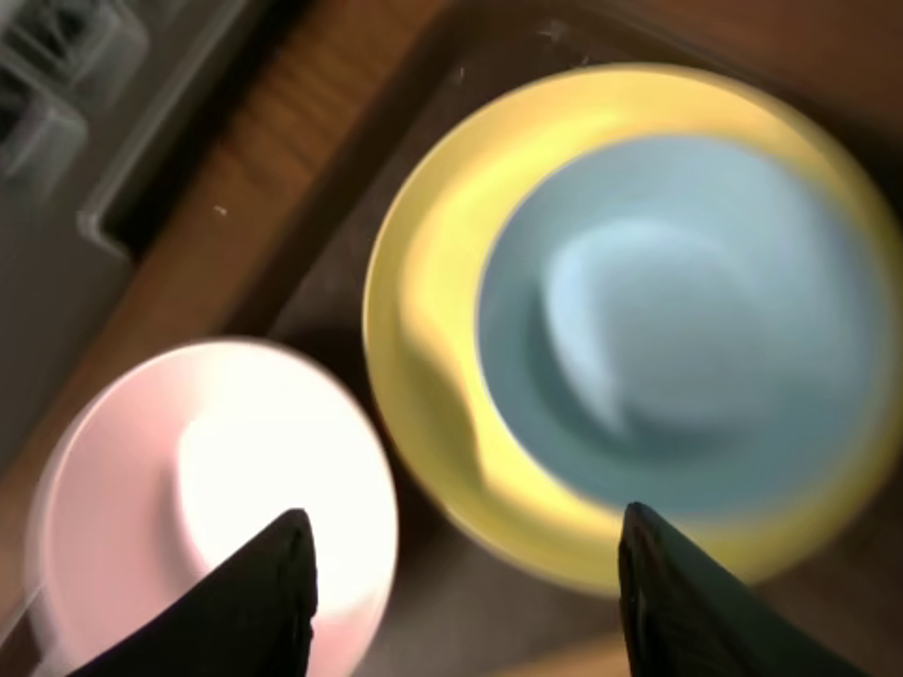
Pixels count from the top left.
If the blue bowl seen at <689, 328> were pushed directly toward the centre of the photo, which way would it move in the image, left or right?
Left.

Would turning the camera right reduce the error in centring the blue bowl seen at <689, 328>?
Yes.

